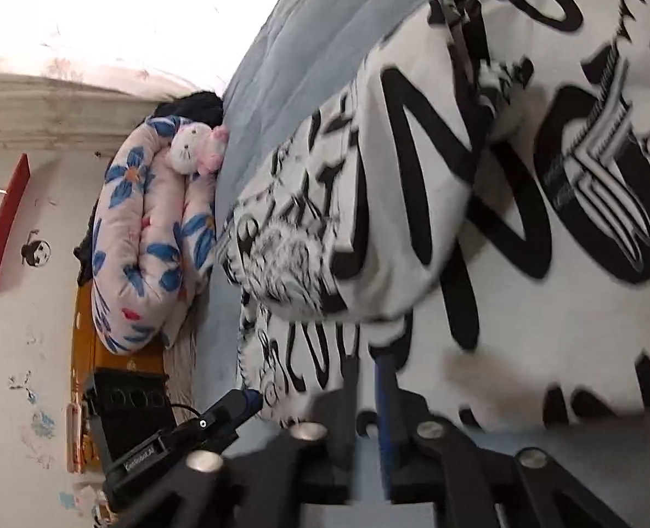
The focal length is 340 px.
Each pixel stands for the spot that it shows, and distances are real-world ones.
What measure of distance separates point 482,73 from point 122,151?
106.5 centimetres

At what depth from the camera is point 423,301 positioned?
0.593 ft

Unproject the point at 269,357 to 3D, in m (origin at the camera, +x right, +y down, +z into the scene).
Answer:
(-0.070, 0.113, 0.399)

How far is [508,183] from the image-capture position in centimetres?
14.9

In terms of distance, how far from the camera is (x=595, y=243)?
10.6cm

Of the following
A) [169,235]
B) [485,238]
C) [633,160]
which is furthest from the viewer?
[169,235]

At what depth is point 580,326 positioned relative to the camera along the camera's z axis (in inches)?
4.01

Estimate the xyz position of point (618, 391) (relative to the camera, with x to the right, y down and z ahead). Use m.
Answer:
(0.110, 0.048, 0.084)

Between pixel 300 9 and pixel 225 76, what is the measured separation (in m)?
0.75

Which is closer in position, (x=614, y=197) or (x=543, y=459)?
(x=543, y=459)

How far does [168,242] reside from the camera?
2.846ft

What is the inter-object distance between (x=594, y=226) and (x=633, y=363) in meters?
0.06

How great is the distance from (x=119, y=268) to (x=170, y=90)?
894mm

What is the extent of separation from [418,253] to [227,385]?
0.59 meters

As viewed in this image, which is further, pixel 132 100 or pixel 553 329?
pixel 132 100

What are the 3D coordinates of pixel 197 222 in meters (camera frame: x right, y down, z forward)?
(-0.372, -0.122, 0.927)

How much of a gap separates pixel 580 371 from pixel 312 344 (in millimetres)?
226

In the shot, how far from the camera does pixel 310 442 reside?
0.08m

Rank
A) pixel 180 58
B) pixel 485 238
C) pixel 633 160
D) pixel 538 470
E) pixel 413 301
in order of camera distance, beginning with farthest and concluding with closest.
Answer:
1. pixel 180 58
2. pixel 413 301
3. pixel 485 238
4. pixel 633 160
5. pixel 538 470

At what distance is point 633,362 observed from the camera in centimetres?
8.1

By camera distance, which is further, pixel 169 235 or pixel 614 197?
pixel 169 235

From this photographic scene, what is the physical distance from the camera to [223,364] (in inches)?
26.72

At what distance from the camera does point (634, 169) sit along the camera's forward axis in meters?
0.09
